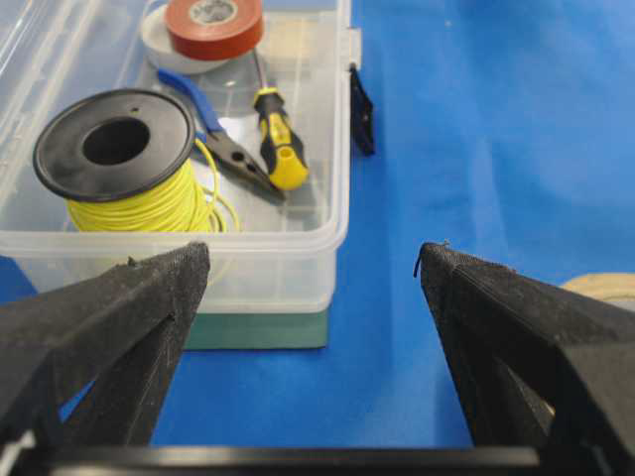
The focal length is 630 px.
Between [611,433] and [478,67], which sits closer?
[611,433]

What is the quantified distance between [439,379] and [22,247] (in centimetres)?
21.7

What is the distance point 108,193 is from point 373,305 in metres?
0.154

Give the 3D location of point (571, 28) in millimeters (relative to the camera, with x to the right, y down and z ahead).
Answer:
(217, -169, 514)

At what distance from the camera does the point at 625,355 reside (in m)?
0.089

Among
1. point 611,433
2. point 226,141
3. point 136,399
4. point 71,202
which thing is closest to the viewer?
point 611,433

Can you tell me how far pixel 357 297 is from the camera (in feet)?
1.167

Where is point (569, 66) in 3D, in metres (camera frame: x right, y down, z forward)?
(0.201, -0.128, 0.482)

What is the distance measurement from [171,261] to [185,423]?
0.192m

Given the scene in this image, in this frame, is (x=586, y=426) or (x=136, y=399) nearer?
(x=586, y=426)

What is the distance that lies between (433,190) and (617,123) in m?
0.149

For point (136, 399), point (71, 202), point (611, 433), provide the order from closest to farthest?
point (611, 433), point (136, 399), point (71, 202)

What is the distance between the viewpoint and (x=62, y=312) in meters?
0.105

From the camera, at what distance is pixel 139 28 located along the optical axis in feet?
1.693

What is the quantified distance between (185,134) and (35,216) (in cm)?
10.5

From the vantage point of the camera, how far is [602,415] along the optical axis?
0.282ft

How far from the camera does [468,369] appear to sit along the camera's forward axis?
0.133m

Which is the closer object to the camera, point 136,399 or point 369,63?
point 136,399

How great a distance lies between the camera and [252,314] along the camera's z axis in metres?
0.350

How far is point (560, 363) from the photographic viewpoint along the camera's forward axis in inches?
3.54

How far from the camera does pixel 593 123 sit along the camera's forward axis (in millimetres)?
440

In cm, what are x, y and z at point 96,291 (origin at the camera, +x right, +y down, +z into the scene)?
(-3.9, 1.1, 11.9)

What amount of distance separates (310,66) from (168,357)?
388 millimetres
